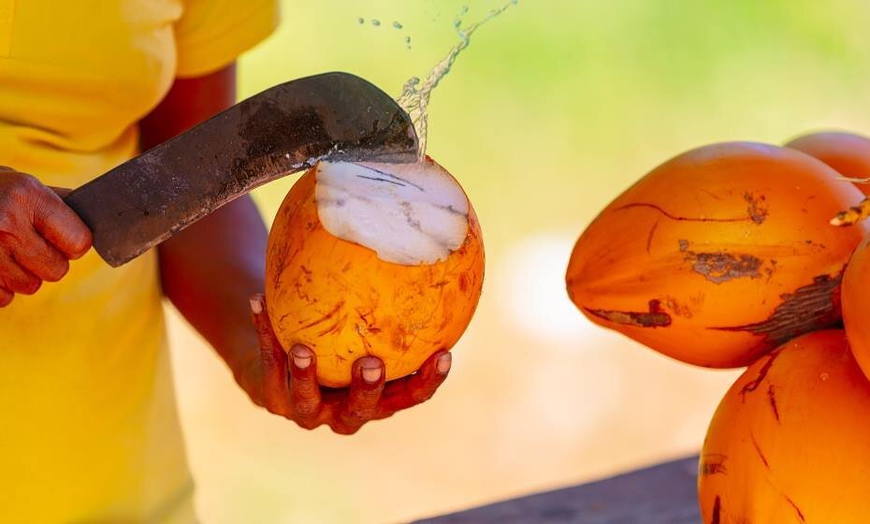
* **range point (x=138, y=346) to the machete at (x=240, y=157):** 0.9 feet
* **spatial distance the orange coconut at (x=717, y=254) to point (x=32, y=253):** 1.8 feet
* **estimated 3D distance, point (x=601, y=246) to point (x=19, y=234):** 1.6 feet
